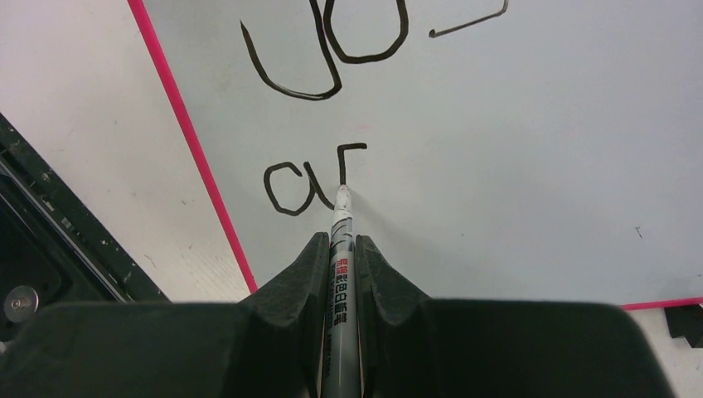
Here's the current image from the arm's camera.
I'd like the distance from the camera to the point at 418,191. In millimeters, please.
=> ~192 mm
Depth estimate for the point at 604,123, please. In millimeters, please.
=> ~178 mm
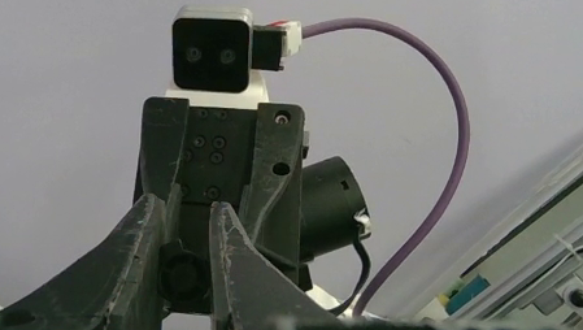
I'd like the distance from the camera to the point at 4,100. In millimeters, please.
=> ~680 mm
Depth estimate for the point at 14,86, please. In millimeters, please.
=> ~677 mm
